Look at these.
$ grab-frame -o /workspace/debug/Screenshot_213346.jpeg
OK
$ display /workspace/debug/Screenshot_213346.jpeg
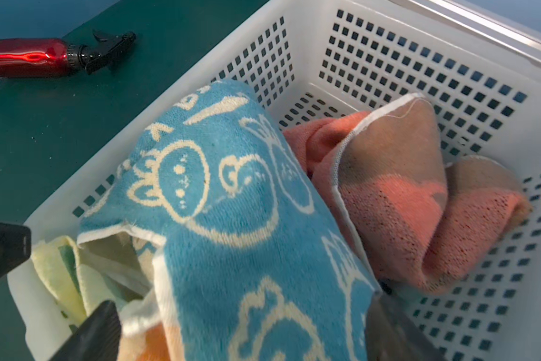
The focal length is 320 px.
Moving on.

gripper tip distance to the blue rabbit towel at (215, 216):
2.4 inches.
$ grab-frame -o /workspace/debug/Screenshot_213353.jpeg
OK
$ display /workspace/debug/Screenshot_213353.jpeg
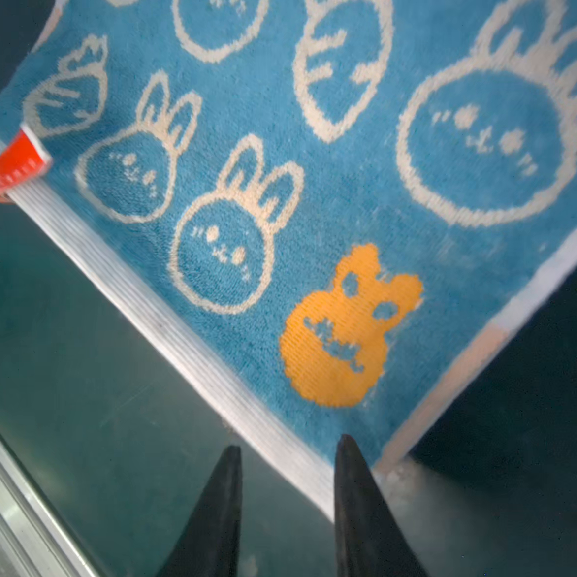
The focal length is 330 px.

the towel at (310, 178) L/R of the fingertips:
Right.
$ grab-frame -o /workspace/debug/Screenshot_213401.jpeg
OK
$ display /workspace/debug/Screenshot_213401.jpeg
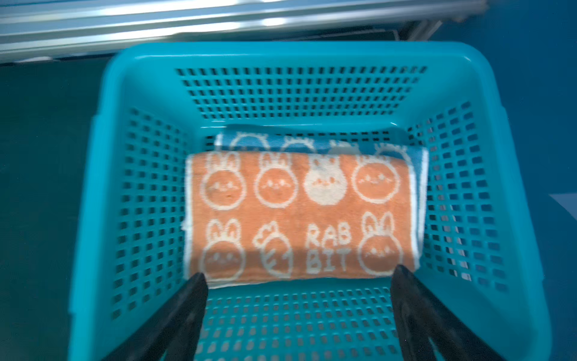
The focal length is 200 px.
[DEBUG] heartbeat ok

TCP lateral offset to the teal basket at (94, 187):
Left 5.9 inches.
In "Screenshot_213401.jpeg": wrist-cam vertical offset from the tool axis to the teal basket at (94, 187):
Up 0.2 inches.
